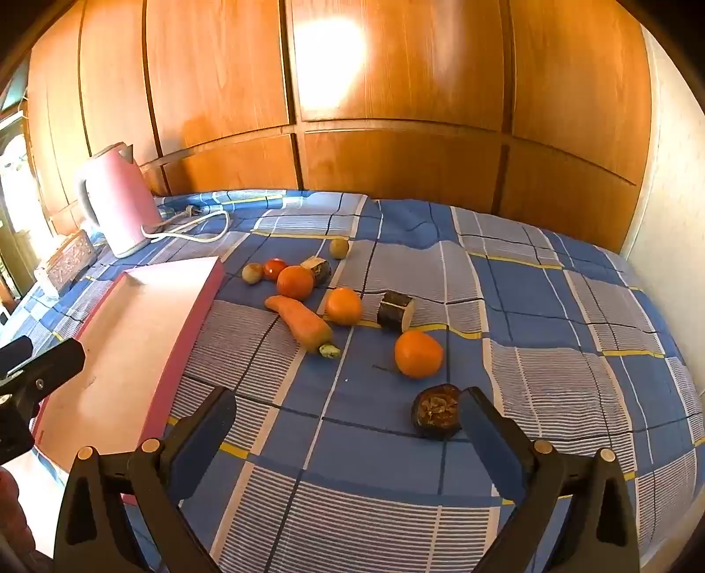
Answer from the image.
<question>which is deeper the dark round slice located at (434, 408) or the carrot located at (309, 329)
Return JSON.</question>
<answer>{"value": "carrot"}</answer>
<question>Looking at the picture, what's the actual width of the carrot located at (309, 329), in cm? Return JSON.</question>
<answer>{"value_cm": 2.8}</answer>
